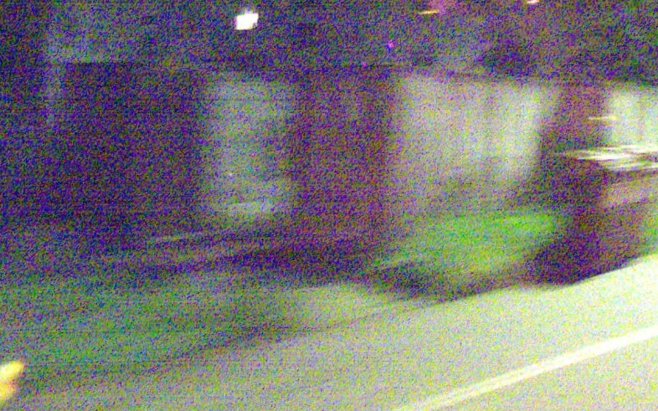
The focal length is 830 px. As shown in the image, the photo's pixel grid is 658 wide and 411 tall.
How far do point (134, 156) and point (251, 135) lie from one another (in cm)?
145

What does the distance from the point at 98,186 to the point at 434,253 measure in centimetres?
428

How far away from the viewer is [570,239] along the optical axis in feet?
26.8

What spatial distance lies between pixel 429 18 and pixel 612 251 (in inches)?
793

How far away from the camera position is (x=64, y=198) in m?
10.3

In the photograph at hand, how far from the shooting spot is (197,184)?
30.7ft

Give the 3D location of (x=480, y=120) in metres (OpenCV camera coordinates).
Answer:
(1.59, -0.87, 8.89)

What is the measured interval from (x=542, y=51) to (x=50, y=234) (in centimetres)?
1860

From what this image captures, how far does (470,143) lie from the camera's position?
8.88 metres

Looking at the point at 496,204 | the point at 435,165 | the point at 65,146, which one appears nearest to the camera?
the point at 435,165

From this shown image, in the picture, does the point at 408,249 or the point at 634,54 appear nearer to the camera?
the point at 408,249

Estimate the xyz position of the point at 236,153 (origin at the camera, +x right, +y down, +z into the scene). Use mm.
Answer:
(-1044, -560, 9300)

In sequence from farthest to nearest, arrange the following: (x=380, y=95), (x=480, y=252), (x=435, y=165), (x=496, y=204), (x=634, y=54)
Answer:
(x=634, y=54) > (x=496, y=204) > (x=435, y=165) > (x=380, y=95) > (x=480, y=252)

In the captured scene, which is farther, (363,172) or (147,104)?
(147,104)

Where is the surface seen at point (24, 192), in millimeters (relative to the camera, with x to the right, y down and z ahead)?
(-3910, -148, 10492)

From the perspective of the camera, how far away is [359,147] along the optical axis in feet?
26.6

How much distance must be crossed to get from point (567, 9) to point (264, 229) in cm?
1556

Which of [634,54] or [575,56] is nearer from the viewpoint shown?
[634,54]

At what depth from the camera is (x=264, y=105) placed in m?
10.0

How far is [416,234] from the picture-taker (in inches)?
301

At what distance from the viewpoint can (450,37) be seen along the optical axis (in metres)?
26.7

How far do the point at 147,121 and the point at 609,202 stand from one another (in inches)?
186

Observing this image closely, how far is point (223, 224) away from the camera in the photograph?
31.6ft
